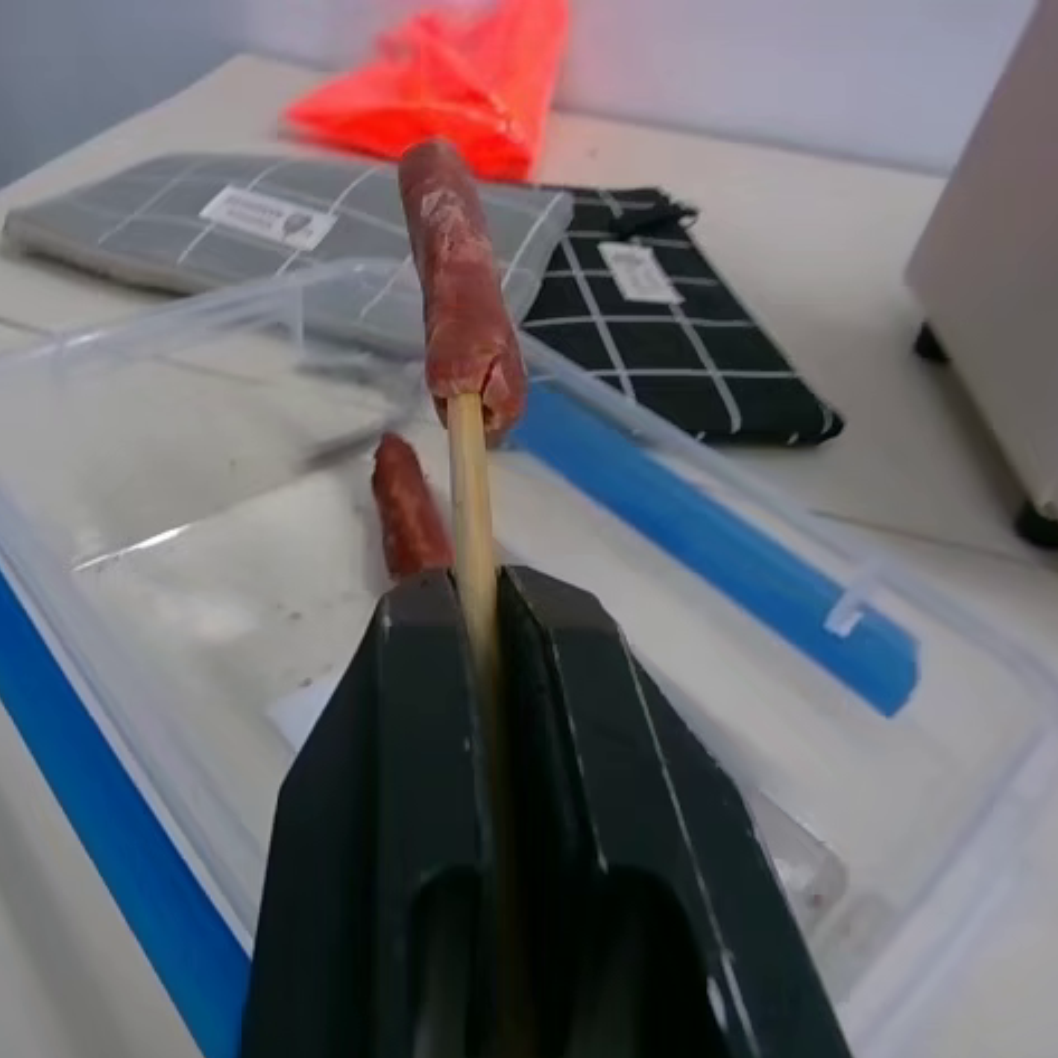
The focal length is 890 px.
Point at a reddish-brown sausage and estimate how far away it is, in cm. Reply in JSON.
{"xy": [412, 531], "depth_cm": 24.7}
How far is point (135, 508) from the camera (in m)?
0.267
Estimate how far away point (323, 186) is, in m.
0.414
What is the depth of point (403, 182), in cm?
18.6
